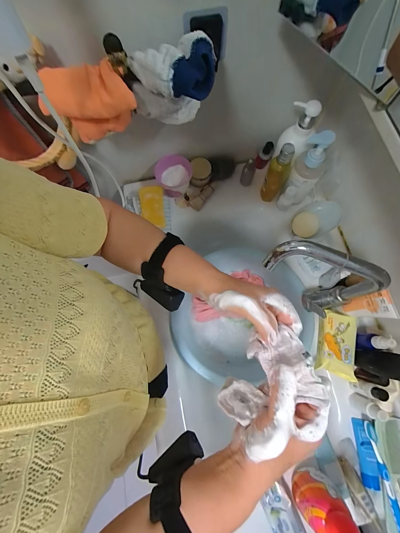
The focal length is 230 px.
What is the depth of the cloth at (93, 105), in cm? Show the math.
Edges: (45, 67), (95, 141)
Actual span ~ 13.4 cm
Apparent span = sqrt((95 - 45)**2 + (141 - 67)**2) = 89 px
Distance from the camera = focal length * actual span / apparent span = 230 * 13.4 / 89 = 34.6 cm
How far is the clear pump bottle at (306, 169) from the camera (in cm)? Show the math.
Edges: (330, 130), (283, 209)
Actual span ~ 20.3 cm
Apparent span = sqrt((330 - 283)**2 + (209 - 130)**2) = 92 px
Distance from the camera = focal length * actual span / apparent span = 230 * 20.3 / 92 = 50.8 cm
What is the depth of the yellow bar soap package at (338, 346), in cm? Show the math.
Edges: (336, 312), (335, 375)
Actual span ~ 13.0 cm
Apparent span = sqrt((336 - 335)**2 + (375 - 312)**2) = 63 px
Distance from the camera = focal length * actual span / apparent span = 230 * 13.0 / 63 = 47.5 cm
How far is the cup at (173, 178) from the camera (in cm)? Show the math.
Edges: (173, 154), (173, 197)
Actual span ~ 10.6 cm
Apparent span = 197 - 154 = 43 px
Distance from the camera = focal length * actual span / apparent span = 230 * 10.6 / 43 = 56.7 cm
